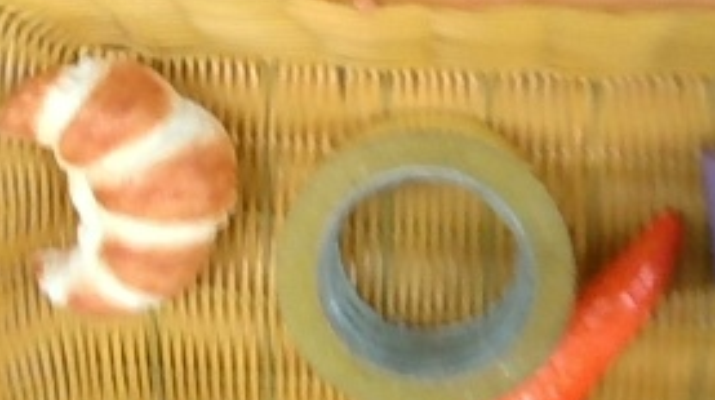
Prompt: To protect a centred gripper from the croissant at column 145, row 158, on which side should a bumper pad go, left or right?
Response: left

Prompt: For a viewer looking at a mirror reflection of this photo, which item sits on the left-hand side, the tape at column 398, row 370 or the croissant at column 145, row 158?
Response: the tape

Prompt: If a sorter got both items wrong, which would it have put in the 'small' bin: the tape at column 398, row 370 or the basket at column 610, row 76?
Response: the basket

Prompt: If the photo were a map with north at the top, would the croissant at column 145, row 158 be north of the tape at column 398, row 370?
Response: yes

Prompt: Printing this photo line by line beginning at the top, would the tape at column 398, row 370 start printing earlier than the croissant at column 145, row 158?
Response: no

